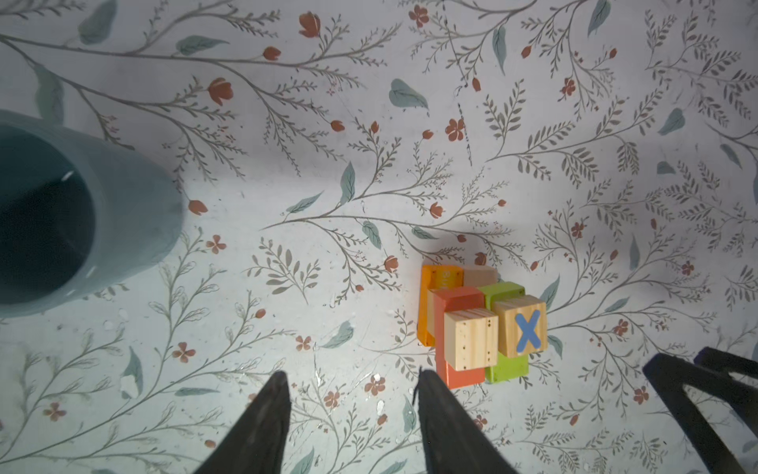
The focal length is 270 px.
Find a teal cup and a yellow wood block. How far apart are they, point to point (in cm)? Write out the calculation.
Teal cup: pixel (53, 196), depth: about 15.6 cm
Yellow wood block: pixel (469, 324), depth: about 16.1 cm
Gap across the image: about 25.6 cm
Depth gap = 16.1 - 15.6 = 0.5 cm
Distance = sqrt(gap across the image^2 + depth gap^2) = sqrt(25.6^2 + 0.5^2) = 25.6 cm
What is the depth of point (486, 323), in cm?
16.2
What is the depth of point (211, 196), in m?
0.184
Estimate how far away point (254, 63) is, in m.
0.181
